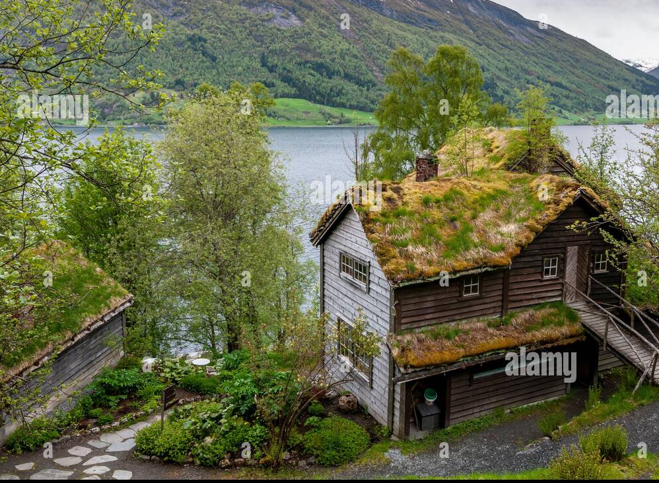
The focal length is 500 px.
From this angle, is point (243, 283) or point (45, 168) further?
point (243, 283)

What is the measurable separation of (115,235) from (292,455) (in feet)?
49.0

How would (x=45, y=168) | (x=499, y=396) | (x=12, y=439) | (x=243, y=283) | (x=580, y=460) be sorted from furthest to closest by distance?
(x=243, y=283) > (x=499, y=396) > (x=12, y=439) > (x=580, y=460) > (x=45, y=168)

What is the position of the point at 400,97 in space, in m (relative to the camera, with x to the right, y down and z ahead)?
(5.55, -11.28, 38.82)

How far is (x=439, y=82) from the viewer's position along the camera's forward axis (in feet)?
125

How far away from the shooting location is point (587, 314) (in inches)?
756

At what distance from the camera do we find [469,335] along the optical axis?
17235mm

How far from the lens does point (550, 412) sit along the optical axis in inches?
721

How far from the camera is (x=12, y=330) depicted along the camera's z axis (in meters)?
12.1

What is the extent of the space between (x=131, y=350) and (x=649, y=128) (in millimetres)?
23838

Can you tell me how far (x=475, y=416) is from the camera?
18090 millimetres

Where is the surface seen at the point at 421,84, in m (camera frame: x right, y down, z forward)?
(7.23, -12.31, 38.89)

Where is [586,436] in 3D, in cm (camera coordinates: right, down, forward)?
(712, 541, 1394)

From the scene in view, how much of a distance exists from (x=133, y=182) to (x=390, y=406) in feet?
36.8

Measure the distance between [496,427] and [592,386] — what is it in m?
4.51

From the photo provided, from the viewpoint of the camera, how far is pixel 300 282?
1241 inches

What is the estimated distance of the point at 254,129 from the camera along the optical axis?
98.8ft

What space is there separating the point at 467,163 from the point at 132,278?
680 inches

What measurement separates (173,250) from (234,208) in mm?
3721

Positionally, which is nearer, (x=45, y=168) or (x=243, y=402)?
(x=45, y=168)

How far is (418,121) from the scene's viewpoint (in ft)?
126

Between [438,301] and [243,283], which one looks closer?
[438,301]

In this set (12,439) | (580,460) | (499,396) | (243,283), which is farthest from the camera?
(243,283)
